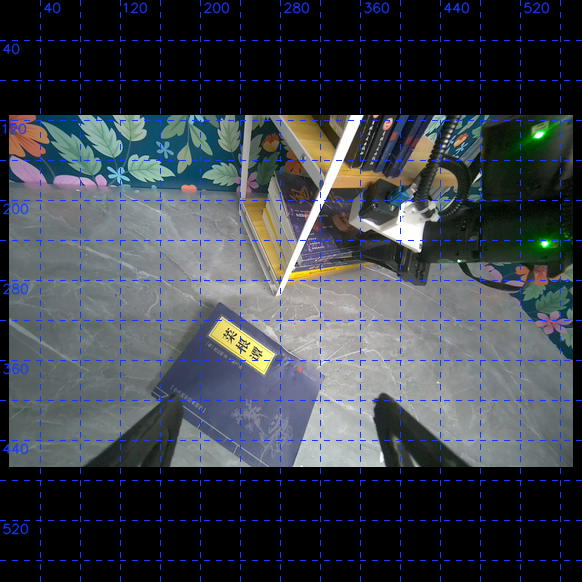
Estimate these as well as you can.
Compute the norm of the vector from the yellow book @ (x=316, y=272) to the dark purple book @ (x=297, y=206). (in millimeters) 108
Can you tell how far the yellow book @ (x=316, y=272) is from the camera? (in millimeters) 346
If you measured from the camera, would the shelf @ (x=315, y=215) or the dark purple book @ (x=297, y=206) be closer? shelf
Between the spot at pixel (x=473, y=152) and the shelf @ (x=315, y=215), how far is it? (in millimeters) 788
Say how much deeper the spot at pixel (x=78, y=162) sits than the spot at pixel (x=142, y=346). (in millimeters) 90
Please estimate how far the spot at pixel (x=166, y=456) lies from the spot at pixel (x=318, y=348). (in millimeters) 265
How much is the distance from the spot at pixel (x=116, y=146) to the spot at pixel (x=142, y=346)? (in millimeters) 339
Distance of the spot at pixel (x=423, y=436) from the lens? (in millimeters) 65
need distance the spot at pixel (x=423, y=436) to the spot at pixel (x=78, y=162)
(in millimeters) 558
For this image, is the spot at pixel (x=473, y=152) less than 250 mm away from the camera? no
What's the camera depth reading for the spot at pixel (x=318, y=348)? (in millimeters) 322
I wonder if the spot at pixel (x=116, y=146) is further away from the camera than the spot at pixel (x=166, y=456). yes
